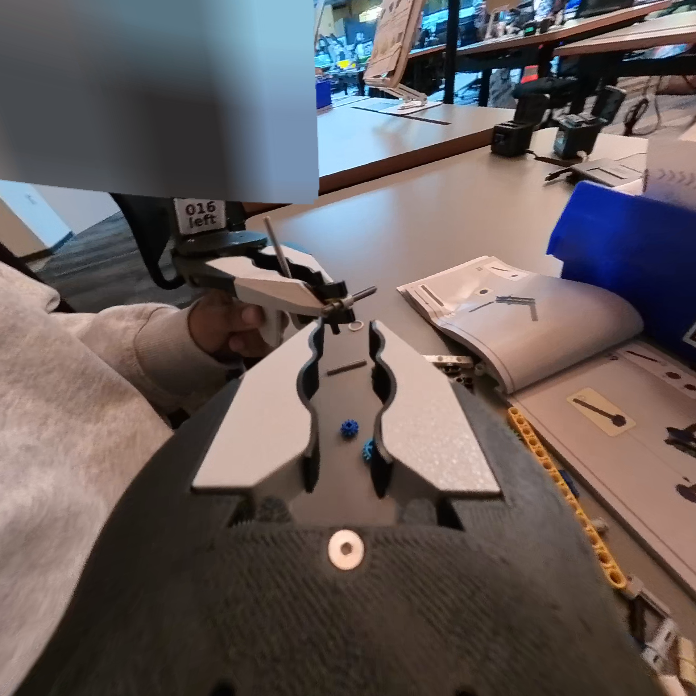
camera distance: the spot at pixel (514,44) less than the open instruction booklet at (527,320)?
no
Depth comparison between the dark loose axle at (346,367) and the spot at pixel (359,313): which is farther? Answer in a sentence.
Looking at the dark loose axle at (346,367) and the spot at pixel (359,313), the one further back is the spot at pixel (359,313).
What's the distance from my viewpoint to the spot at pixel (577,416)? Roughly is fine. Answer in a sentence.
In this image, the depth of the spot at pixel (577,416) is roughly 0.20 m.
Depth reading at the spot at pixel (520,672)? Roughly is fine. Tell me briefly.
The spot at pixel (520,672) sits 0.04 m from the camera.
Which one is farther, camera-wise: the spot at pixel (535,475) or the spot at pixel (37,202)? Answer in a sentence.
Of the spot at pixel (535,475) and the spot at pixel (37,202), the more distant from the viewpoint is the spot at pixel (37,202).
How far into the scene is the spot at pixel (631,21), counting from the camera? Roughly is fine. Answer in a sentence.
The range from the camera to the spot at pixel (631,21) is 1.72 m.
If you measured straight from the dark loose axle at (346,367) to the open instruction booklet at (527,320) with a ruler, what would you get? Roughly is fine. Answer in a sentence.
The vector from the dark loose axle at (346,367) to the open instruction booklet at (527,320) has a length of 0.16 m.
